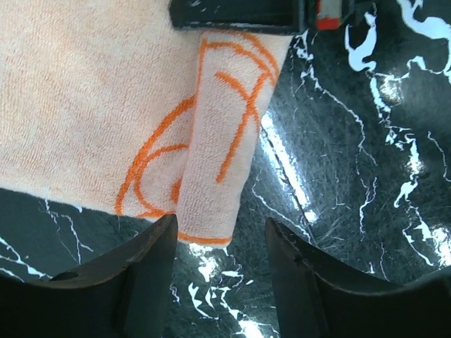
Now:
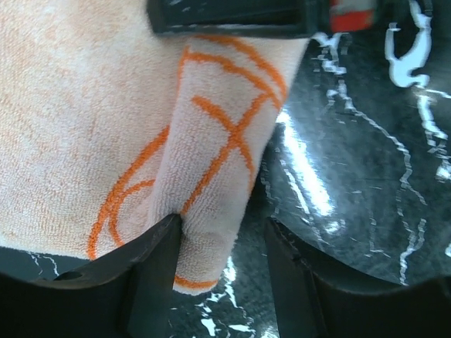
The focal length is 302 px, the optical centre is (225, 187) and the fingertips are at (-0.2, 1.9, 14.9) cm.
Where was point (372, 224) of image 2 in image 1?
[336, 182]
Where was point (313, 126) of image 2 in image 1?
[289, 101]
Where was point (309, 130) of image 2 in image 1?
[286, 105]
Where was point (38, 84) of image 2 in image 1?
[77, 65]
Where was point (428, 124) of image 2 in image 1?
[378, 101]
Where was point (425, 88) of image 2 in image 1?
[373, 72]
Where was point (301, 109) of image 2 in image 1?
[280, 88]
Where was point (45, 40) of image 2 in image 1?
[85, 28]
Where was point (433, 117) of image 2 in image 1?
[381, 95]
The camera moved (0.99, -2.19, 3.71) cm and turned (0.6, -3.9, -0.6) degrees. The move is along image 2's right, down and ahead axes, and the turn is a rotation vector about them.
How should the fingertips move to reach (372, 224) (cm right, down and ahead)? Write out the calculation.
Same point in image 1: (336, 182)
Lens distortion: small
Corrected for the turn = (336, 182) rotated by (-0.6, 3.9, 0.6) degrees = (360, 186)
Disparity in y = 186 − 224 = -38 px
Pixels from centre = 186 − 187 = -1 px
Depth = (focal length × move down − pixels from centre × move ahead) ÷ disparity = (302 × (-2.19) − (-1) × 3.71) ÷ (-38) = (-661.38 − (-3.71)) ÷ (-38) = -657.67 ÷ (-38) = 17.3 cm
Right of the camera = (x − centre x) × depth ÷ focal length = (372 − 225) × 17.3 ÷ 302 = 8.4 cm
Down from the camera = (y − centre y) × depth ÷ focal length = (224 − 187) × 17.3 ÷ 302 = 2.1 cm
From the fingertips = (right, down, depth) − fingertips = (8.4, 2.1, 17.3) − (-0.2, 1.9, 14.9) = (8.6, 0.2, 2.4) cm
Would the fingertips close on that exact spot? no
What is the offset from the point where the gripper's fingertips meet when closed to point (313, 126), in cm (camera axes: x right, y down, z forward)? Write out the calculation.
Same point in image 1: (289, 101)
Lens distortion: small
Corrected for the turn = (289, 101) rotated by (-0.6, 3.9, 0.6) degrees = (312, 104)
Disparity in y = 104 − 126 = -22 px
Pixels from centre = 104 − 187 = -83 px
Depth = (focal length × move down − pixels from centre × move ahead) ÷ disparity = (302 × (-2.19) − (-83) × 3.71) ÷ (-22) = (-661.38 − (-307.93)) ÷ (-22) = -353.45 ÷ (-22) = 16.1 cm
Right of the camera = (x − centre x) × depth ÷ focal length = (313 − 225) × 16.1 ÷ 302 = 4.7 cm
Down from the camera = (y − centre y) × depth ÷ focal length = (126 − 187) × 16.1 ÷ 302 = -3.3 cm
From the fingertips = (right, down, depth) − fingertips = (4.7, -3.3, 16.1) − (-0.2, 1.9, 14.9) = (4.9, -5.2, 1.2) cm
Would the fingertips close on that exact spot? no
